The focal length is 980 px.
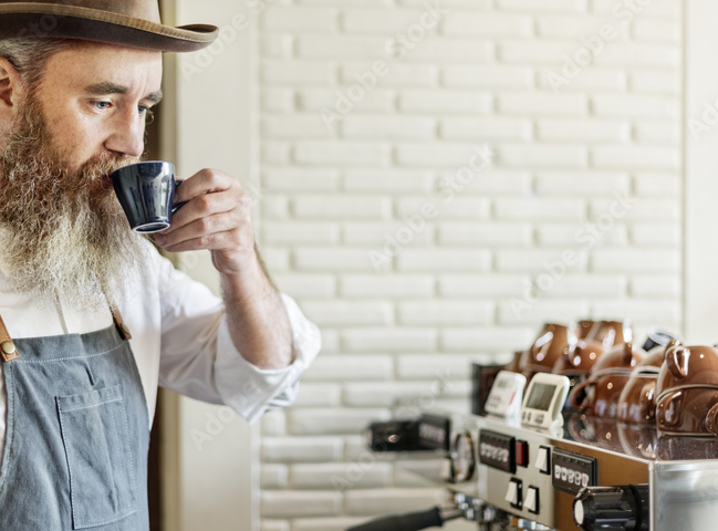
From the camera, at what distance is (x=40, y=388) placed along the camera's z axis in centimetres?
136

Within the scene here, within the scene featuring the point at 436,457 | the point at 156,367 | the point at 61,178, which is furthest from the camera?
the point at 436,457

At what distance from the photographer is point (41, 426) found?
1.35 m

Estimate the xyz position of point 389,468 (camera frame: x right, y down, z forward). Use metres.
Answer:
(0.08, 0.55, 2.66)

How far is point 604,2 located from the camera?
2776 millimetres

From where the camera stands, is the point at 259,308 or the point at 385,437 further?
the point at 385,437

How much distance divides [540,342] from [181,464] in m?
0.94

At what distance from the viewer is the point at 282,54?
2.55 meters

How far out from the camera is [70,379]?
4.62ft

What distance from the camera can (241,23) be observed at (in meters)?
2.49

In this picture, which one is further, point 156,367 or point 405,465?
point 405,465

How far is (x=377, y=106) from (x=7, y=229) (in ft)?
4.55

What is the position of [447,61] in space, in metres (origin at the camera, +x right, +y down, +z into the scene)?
(0.24, -0.55, 2.67)

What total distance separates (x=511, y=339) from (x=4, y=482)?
5.58ft

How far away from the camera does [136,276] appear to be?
1587 millimetres

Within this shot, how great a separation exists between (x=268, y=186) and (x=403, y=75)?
47cm

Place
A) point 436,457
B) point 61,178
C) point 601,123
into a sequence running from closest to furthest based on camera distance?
point 61,178 → point 436,457 → point 601,123

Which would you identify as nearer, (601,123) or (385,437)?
(385,437)

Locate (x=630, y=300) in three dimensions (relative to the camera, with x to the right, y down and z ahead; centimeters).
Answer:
(77, 10, 283)

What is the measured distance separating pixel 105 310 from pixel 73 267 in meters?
0.14

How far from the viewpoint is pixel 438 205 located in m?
2.67

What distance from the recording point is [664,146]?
2833mm

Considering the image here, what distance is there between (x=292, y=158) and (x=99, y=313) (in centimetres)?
114
